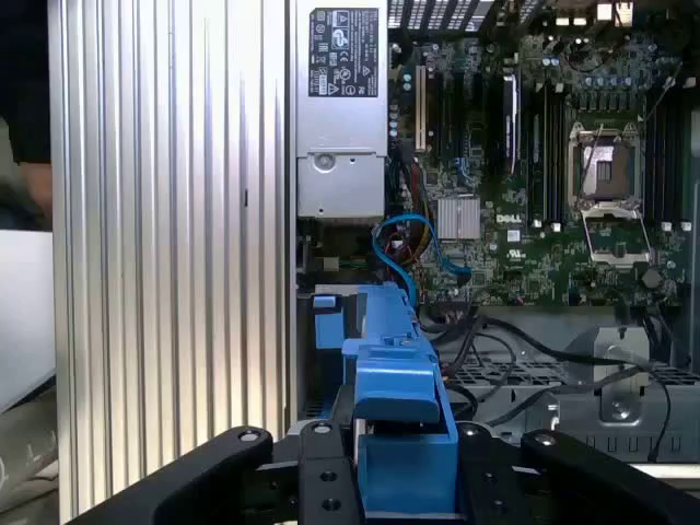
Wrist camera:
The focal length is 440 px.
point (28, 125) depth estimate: 0.559 metres
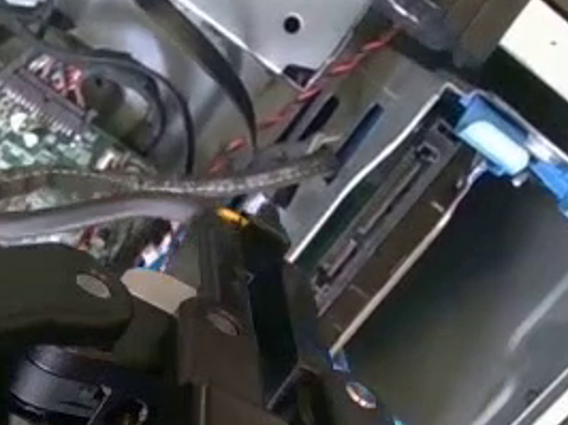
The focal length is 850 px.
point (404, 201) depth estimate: 0.203 metres
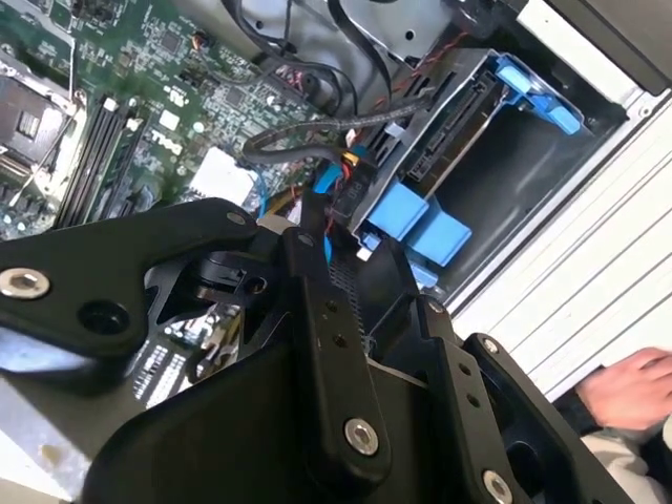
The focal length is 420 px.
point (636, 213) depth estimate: 0.370 metres
